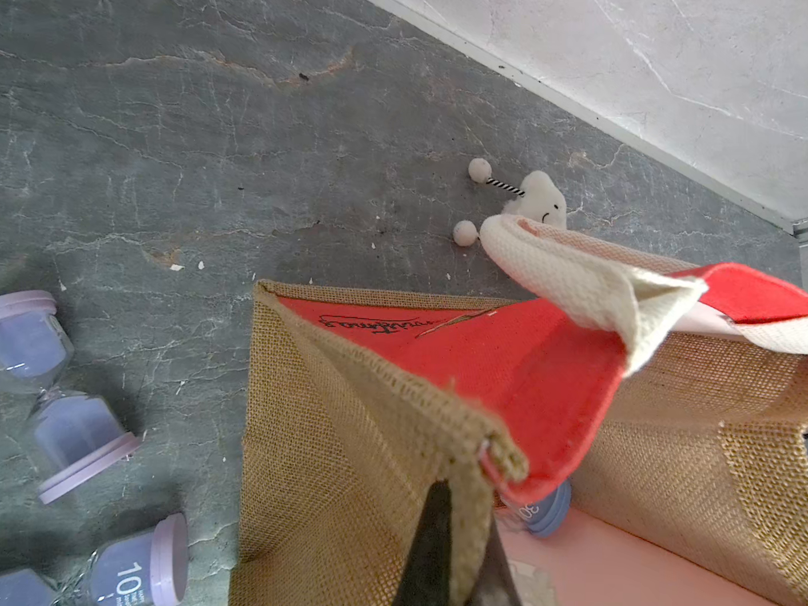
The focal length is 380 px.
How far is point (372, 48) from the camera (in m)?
0.351
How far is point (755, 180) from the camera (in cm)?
56.9
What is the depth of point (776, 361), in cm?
16.5
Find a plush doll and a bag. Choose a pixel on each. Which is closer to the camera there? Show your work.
Plush doll: pixel (540, 200), depth ~ 35.9 cm
Bag: pixel (688, 453), depth ~ 18.3 cm
Comparison: 18.3 < 35.9
Answer: bag
